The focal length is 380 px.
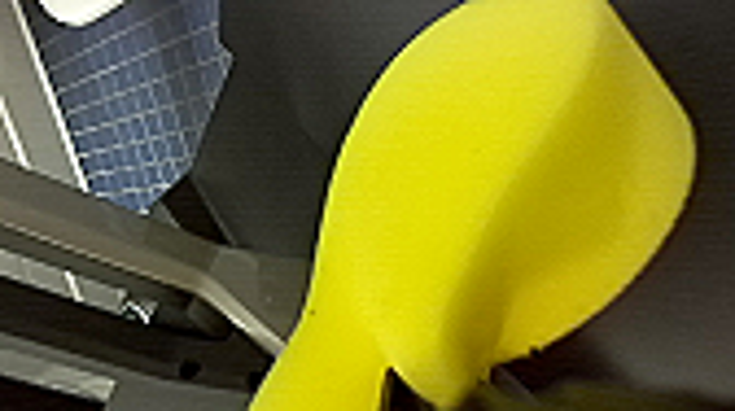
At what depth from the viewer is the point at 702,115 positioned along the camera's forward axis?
0.496ft

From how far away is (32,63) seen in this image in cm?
92.1

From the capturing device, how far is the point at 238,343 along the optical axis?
0.188 meters

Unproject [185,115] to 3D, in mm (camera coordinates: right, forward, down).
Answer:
(-338, 753, -184)

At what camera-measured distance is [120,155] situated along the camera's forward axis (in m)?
0.893

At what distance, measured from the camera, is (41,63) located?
3.035 feet

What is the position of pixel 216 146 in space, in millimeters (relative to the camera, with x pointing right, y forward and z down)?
(-152, 414, -68)

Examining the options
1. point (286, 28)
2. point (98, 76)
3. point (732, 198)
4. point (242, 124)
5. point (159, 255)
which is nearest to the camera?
point (732, 198)

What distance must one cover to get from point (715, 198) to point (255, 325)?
0.680ft

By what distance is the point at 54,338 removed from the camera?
0.171 meters

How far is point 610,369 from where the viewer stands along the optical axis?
7.47 inches

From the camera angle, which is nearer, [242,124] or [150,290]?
[150,290]

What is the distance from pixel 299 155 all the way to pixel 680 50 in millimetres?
253

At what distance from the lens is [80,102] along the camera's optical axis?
901mm

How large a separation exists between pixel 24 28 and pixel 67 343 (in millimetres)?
1103

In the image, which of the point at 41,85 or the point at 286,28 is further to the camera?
the point at 41,85

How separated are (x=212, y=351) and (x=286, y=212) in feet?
0.582

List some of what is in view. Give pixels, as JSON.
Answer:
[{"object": "sponge", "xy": [505, 198]}]
